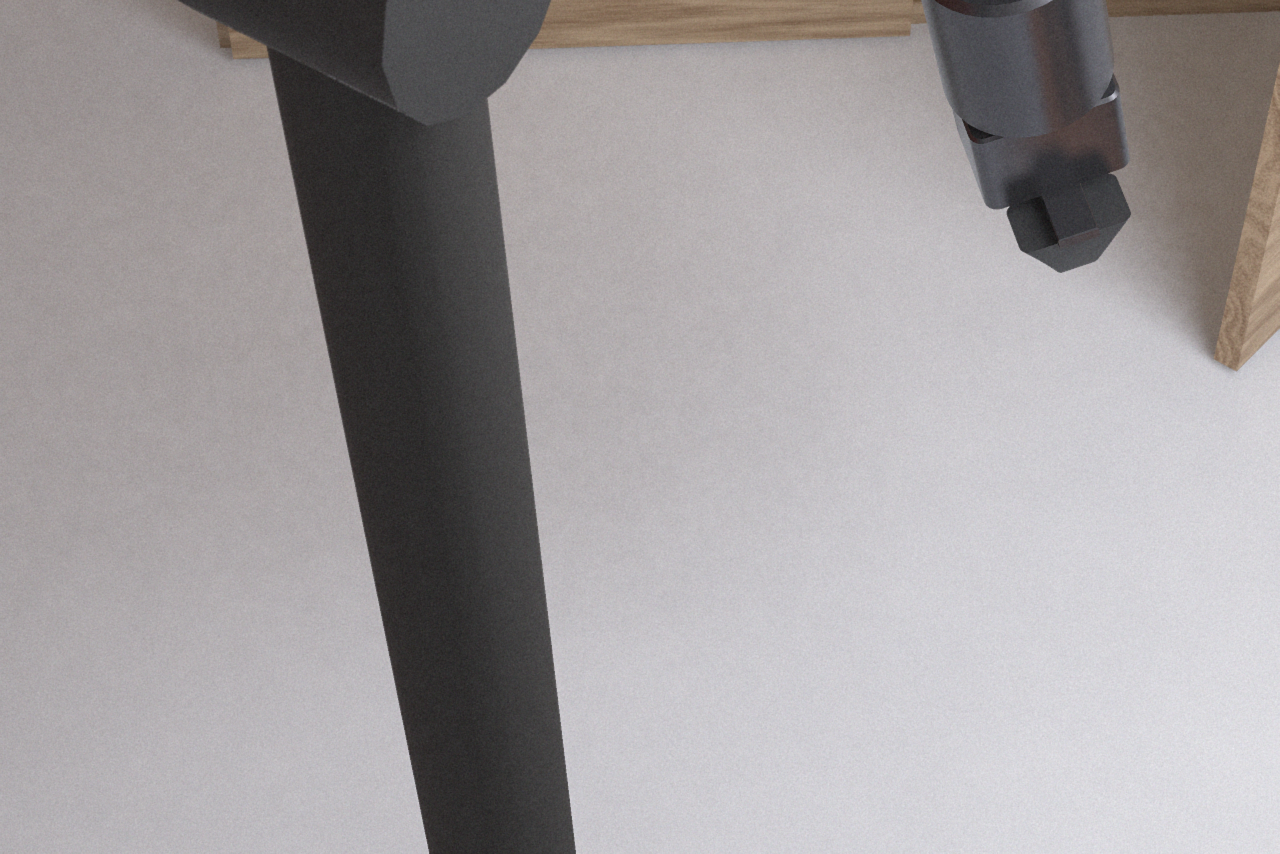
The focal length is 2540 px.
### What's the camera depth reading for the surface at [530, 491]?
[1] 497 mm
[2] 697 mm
2

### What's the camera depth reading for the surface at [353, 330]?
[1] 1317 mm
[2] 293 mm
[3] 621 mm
3

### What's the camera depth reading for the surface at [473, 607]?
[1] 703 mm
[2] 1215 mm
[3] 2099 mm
1

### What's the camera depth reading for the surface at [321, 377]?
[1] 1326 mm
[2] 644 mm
1

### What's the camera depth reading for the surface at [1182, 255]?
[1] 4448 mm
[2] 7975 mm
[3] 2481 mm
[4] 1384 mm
4

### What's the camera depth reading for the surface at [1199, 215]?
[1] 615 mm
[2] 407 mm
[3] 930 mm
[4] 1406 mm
4

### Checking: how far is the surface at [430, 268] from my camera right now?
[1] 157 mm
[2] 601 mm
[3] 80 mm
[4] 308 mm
2

